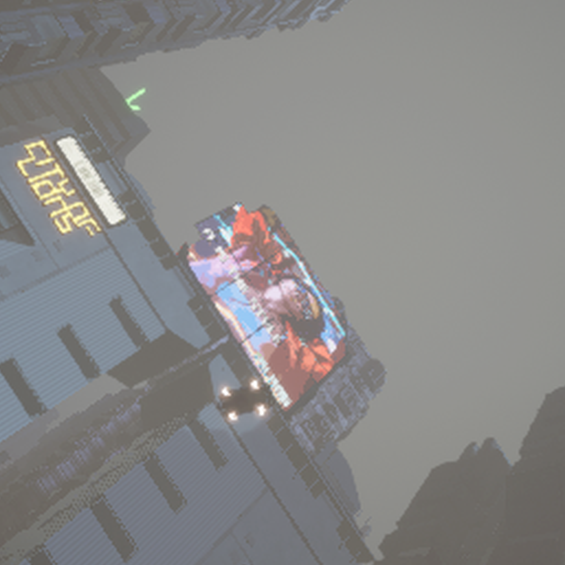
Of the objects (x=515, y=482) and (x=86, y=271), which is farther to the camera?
(x=515, y=482)

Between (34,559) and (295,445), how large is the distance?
28141 millimetres

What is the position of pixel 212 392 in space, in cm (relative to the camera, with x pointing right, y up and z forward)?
(-677, -1005, 6328)

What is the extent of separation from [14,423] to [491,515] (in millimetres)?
54789

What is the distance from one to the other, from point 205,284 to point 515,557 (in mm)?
38930

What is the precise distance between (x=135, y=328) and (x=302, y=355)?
65.6ft

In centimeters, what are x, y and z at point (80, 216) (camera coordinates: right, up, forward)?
(-1817, 577, 6047)

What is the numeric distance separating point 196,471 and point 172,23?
46.6 meters

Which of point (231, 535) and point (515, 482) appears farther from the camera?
point (515, 482)

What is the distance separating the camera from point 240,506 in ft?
196

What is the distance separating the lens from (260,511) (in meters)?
61.2

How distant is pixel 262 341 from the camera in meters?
70.0

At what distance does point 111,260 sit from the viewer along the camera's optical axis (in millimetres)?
61196

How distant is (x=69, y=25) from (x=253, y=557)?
4963cm

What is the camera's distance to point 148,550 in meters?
52.1

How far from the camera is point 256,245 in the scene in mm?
75531

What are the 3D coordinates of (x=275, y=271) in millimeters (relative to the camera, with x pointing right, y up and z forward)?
(-1239, 1073, 75993)

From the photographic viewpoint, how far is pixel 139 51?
74.5 meters

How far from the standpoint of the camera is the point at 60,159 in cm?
6194

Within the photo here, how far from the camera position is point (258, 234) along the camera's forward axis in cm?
7660
